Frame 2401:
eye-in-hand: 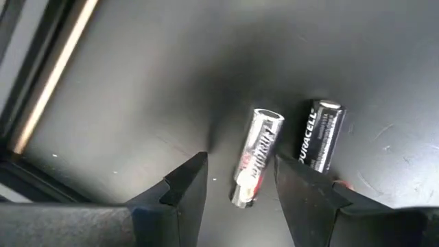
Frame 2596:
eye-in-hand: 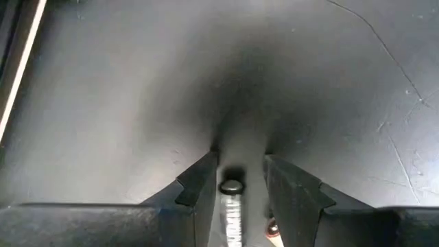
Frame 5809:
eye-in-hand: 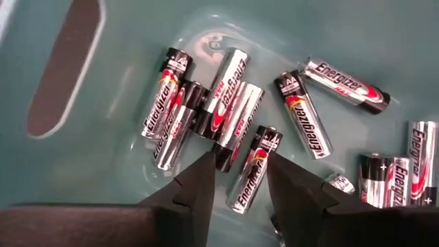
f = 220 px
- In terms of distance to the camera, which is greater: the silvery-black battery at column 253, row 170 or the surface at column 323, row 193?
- The farther one is the silvery-black battery at column 253, row 170.
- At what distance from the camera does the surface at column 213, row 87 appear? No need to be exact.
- Roughly 12 cm.
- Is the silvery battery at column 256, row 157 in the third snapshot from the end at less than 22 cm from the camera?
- Yes.
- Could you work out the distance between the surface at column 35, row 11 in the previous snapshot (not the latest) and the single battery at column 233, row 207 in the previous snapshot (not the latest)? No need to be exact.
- The distance is about 12 cm.
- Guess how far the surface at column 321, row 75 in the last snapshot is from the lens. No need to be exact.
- The camera is 12 cm from the surface at column 321, row 75 in the last snapshot.
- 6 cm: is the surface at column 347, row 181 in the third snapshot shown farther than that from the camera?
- Yes.
